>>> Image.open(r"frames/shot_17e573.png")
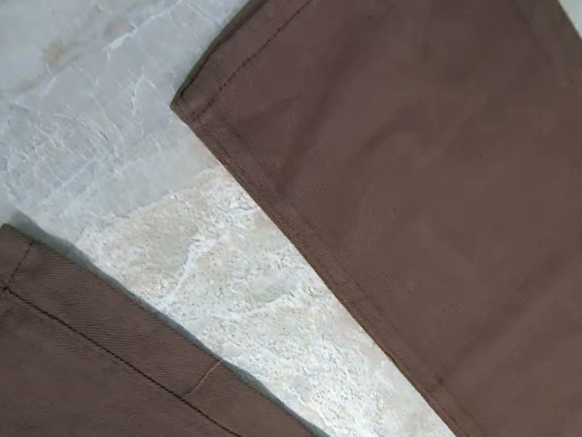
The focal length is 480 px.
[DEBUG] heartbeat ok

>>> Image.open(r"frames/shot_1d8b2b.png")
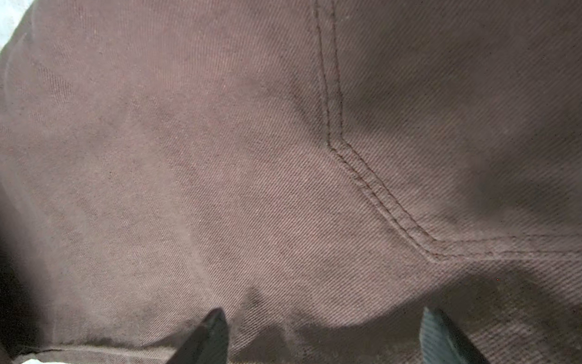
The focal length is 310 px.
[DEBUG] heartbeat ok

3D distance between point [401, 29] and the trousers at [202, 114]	10cm.
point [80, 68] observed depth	19cm.
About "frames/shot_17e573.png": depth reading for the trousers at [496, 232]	30cm.
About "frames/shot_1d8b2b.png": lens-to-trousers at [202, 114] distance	16cm.
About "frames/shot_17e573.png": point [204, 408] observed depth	29cm.
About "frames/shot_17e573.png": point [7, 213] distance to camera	29cm.
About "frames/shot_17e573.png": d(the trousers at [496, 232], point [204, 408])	21cm.
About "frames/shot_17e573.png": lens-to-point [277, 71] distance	29cm.
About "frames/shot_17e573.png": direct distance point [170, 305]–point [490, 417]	22cm.
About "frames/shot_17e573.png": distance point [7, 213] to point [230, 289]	11cm.
